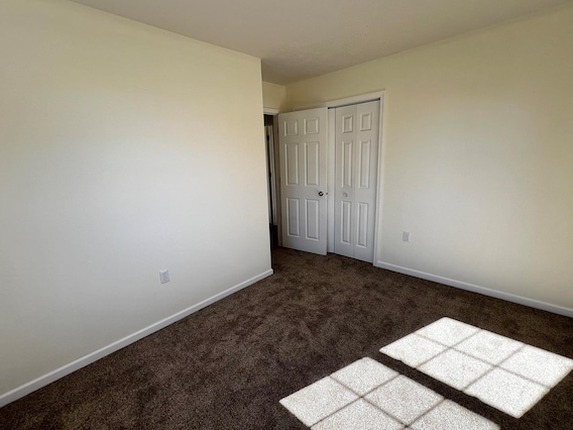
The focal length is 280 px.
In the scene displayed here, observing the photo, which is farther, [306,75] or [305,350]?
[306,75]

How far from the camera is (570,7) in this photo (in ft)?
6.68

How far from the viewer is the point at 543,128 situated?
2.26 meters

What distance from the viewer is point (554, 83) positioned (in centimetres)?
217

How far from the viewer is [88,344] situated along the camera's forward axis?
6.40 feet

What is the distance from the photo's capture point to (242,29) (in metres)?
2.17

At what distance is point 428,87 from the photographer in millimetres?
2774

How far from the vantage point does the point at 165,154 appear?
2236 millimetres

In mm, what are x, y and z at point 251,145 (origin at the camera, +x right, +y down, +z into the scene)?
(-370, -724, 2913)

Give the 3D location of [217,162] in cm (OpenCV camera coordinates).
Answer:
(-66, -50, 261)

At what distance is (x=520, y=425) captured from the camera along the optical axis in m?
1.44

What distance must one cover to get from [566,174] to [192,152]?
299 cm

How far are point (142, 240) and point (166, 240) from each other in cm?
20

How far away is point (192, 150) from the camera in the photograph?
2.41m

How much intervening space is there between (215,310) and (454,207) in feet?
8.30

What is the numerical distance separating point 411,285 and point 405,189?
40.7 inches

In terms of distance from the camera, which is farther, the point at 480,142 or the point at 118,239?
the point at 480,142

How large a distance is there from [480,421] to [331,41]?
9.41 ft

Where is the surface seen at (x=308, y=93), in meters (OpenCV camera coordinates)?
(0.28, -1.62, 3.74)

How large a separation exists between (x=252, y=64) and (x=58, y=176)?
1996 millimetres

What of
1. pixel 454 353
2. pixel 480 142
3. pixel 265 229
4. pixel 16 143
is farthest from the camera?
pixel 265 229

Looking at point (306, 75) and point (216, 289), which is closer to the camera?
point (216, 289)

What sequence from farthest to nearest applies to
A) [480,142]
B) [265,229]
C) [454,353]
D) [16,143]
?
[265,229], [480,142], [454,353], [16,143]
